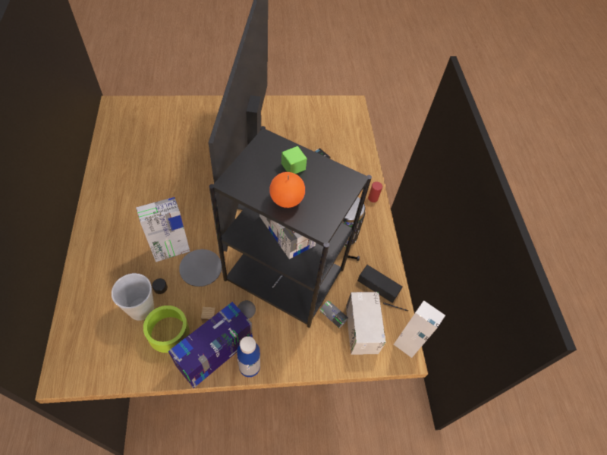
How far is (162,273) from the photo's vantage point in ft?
3.740

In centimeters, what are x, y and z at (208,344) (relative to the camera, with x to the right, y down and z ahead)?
(-19.4, 23.8, 95.0)

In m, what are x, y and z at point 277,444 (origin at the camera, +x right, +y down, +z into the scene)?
(-0.091, 0.752, 1.622)

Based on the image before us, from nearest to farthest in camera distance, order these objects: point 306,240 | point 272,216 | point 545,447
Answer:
1. point 272,216
2. point 306,240
3. point 545,447

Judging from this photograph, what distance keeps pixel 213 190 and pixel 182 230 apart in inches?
11.33

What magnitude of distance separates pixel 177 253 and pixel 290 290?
0.298m

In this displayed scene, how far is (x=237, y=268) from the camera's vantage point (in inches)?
45.28

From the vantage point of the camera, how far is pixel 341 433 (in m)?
1.655

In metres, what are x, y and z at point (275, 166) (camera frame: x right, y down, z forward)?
(-0.053, -0.114, 0.872)

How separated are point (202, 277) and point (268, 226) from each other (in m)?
0.251

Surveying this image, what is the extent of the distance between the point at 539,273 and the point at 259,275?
64.4 centimetres

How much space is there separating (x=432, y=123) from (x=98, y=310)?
47.26 inches

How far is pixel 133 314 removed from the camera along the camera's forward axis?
40.30 inches

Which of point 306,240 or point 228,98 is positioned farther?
point 306,240

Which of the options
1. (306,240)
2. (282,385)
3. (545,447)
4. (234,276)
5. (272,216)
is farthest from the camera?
(545,447)

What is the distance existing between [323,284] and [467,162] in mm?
585

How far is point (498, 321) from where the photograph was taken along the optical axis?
3.992 feet

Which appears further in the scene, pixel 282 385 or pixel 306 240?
pixel 282 385

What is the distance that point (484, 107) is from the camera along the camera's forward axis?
266.0cm

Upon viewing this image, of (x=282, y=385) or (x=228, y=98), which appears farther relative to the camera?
(x=282, y=385)

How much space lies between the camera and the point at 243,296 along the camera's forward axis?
1121 millimetres

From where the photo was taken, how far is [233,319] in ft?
3.226

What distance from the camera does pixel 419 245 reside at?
1786 mm
